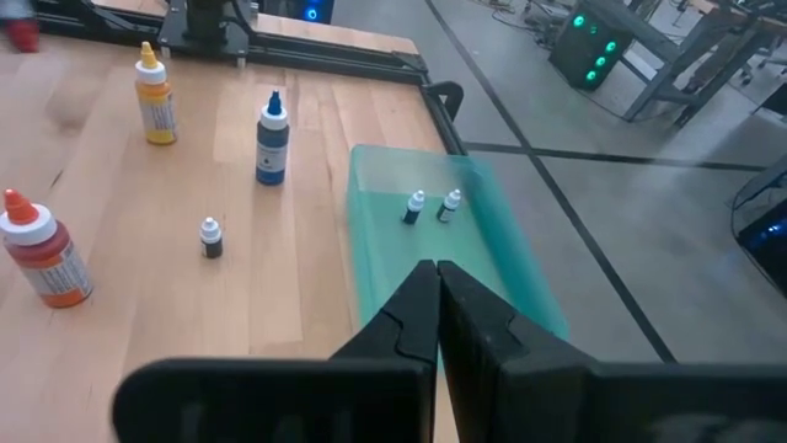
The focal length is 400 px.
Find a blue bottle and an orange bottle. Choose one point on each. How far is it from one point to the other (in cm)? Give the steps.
Blue bottle: pixel (272, 124), depth ≈ 42.4 cm
Orange bottle: pixel (154, 90), depth ≈ 42.8 cm
Offset across the image ≈ 13.6 cm
Depth offset = 42.8 - 42.4 = 0.4 cm
Straight-line distance = √(offset across the image² + depth offset²) = √(13.6² + 0.4²) = 13.6 cm
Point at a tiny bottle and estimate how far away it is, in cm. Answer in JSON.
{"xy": [451, 201], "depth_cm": 49.8}
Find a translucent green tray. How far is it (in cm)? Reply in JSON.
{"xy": [480, 240], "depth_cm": 51.3}
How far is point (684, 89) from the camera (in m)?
3.363
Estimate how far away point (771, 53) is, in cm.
422.8
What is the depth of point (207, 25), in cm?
60.2
